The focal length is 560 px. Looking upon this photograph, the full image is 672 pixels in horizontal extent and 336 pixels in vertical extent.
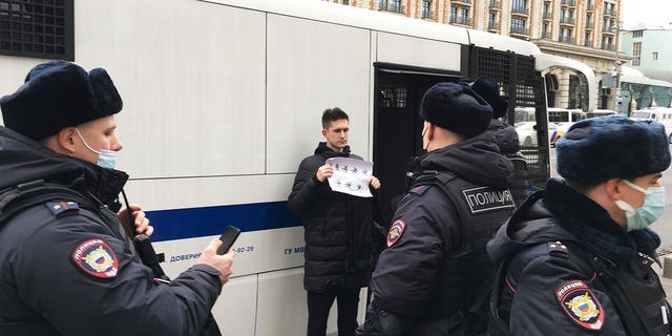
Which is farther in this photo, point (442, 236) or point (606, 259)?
point (442, 236)

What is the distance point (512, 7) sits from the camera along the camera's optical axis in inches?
2517

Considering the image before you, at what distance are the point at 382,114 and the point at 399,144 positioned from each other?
375 mm

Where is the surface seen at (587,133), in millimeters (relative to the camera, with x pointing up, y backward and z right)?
(102, -1688, 754)

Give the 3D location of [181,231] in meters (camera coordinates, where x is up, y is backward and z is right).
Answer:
(-0.35, -3.11, -0.86)

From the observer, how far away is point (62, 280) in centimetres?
146

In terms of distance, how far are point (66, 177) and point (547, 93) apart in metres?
4.72

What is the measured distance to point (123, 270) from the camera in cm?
158

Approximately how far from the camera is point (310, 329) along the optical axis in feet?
12.3

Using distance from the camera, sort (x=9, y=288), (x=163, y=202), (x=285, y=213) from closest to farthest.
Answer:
(x=9, y=288) < (x=163, y=202) < (x=285, y=213)

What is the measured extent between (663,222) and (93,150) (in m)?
11.7

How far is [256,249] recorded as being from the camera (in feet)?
11.4

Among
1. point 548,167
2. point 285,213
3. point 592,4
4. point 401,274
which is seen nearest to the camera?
point 401,274

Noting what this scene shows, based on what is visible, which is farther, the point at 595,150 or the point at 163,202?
the point at 163,202

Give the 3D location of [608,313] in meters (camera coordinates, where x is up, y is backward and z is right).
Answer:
(-0.40, -1.54, 0.75)

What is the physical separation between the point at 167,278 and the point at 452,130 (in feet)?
4.69

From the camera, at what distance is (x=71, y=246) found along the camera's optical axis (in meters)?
1.50

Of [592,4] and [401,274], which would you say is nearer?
[401,274]

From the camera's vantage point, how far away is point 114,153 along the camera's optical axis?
191 centimetres

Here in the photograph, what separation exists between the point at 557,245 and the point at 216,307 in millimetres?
2184

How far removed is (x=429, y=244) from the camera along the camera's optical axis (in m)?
2.27

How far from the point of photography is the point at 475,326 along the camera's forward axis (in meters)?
2.43

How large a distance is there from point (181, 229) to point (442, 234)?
4.99 ft
